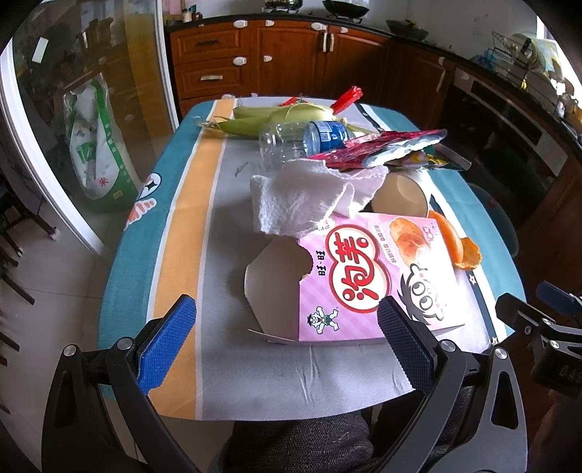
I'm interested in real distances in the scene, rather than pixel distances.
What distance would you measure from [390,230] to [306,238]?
0.259 feet

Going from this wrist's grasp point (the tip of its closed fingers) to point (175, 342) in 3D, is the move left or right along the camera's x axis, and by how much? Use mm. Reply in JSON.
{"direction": "left", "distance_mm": 49}

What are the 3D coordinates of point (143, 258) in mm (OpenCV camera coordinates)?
(-154, 24, 210)

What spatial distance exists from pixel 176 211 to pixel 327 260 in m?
0.19

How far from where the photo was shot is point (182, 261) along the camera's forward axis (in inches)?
8.35

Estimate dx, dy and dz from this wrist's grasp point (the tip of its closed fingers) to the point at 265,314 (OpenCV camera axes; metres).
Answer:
(-0.015, 0.030, 0.046)

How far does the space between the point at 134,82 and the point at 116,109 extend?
135 mm

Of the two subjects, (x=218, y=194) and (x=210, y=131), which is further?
(x=210, y=131)

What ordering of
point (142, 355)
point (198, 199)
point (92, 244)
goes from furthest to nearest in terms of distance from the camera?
point (92, 244) → point (198, 199) → point (142, 355)

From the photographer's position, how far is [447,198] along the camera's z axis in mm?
296

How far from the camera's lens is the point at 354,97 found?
13.42 inches

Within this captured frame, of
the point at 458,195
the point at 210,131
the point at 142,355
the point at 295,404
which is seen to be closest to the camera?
the point at 142,355

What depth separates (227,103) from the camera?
0.46 metres

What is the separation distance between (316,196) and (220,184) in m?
0.15

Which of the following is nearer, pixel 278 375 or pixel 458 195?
pixel 278 375

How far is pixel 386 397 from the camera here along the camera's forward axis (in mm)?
139

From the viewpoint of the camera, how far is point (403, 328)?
0.08 meters

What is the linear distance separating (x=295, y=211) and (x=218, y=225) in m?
0.10

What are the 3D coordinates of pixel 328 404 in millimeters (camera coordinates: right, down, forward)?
(35, 134, 138)

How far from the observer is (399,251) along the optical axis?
17.2cm

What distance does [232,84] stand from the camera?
995 mm

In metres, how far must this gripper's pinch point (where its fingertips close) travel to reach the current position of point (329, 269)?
0.05

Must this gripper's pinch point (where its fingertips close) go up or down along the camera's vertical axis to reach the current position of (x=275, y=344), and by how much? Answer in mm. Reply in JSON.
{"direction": "down", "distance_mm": 55}

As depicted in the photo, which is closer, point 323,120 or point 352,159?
point 352,159

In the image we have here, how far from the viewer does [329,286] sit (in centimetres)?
15.2

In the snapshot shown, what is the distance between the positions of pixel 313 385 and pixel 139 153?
1140mm

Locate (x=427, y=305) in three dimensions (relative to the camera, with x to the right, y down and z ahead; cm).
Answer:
(11.4, 5.5, 14.4)
